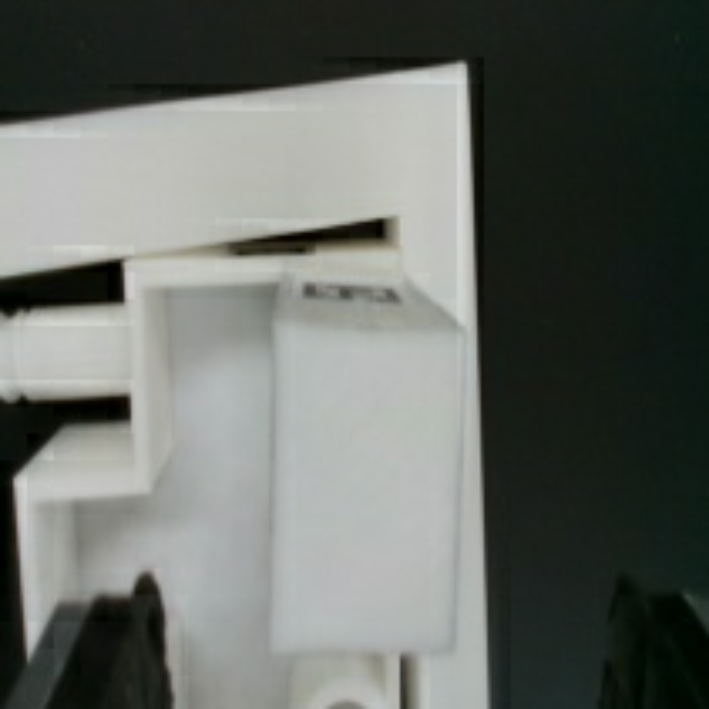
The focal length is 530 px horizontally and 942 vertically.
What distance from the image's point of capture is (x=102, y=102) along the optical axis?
0.157 meters

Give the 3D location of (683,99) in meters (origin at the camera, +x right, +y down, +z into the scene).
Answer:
(0.107, -0.047, 0.172)

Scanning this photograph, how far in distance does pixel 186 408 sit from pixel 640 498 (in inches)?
6.05

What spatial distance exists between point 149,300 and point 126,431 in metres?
0.027

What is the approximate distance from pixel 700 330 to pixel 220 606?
169 millimetres

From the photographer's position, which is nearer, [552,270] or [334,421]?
[334,421]

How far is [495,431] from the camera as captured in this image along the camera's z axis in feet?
0.583

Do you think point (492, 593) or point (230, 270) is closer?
point (230, 270)

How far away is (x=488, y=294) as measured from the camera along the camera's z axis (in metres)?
0.173

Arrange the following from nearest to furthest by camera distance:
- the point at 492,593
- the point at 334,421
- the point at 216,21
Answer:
the point at 334,421
the point at 216,21
the point at 492,593

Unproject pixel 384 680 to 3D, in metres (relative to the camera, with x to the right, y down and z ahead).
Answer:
(0.009, 0.053, 0.154)

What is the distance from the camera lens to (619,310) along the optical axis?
0.581 ft

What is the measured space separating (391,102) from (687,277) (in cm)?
11.2

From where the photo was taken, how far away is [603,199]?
6.82 inches

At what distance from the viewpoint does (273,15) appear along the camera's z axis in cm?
15.8

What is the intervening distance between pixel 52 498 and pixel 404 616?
0.105m

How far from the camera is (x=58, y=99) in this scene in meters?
0.156

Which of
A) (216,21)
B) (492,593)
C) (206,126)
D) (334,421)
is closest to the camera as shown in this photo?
(334,421)

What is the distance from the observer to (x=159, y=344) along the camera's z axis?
0.512 ft

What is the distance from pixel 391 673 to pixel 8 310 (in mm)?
128

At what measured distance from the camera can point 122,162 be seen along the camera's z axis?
0.435 feet

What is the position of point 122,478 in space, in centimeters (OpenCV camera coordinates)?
(-6.2, 1.9, 14.2)

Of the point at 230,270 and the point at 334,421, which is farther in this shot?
the point at 230,270
